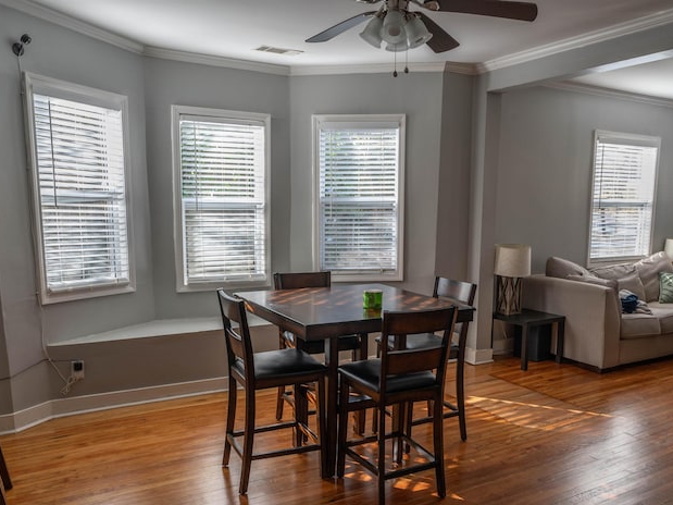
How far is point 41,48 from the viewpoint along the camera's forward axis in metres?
3.33

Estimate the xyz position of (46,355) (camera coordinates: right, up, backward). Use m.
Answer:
(-1.96, -0.69, -3.46)

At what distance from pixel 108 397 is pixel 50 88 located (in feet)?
7.06

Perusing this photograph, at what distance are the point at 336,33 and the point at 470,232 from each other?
8.60ft

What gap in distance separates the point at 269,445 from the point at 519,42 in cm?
334

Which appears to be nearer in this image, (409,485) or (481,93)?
(409,485)

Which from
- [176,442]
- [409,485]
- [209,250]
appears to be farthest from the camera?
[209,250]

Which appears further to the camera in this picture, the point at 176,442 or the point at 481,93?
the point at 481,93

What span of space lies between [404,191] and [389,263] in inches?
26.6

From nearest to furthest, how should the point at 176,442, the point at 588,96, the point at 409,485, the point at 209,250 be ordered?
the point at 409,485 → the point at 176,442 → the point at 209,250 → the point at 588,96

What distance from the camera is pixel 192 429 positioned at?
3.35m

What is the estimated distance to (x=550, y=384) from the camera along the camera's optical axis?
422cm

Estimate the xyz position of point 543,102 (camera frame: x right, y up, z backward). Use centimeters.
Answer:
(207, 150, -514)

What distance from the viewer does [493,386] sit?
163 inches

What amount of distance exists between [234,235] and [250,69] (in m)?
1.44

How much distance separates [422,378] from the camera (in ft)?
8.44

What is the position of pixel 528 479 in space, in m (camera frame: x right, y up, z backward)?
(1.02, -1.21, -2.73)

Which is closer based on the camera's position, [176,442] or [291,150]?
[176,442]

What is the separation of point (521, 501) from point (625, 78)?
167 inches

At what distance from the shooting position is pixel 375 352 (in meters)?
4.62

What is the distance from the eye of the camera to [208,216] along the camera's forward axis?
4357 millimetres

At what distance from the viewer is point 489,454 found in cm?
301

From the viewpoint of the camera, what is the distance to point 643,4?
3.05 meters
